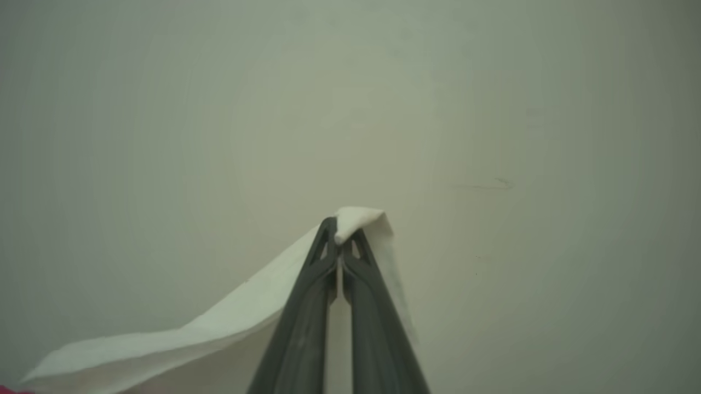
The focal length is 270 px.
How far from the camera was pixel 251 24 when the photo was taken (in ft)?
1.105
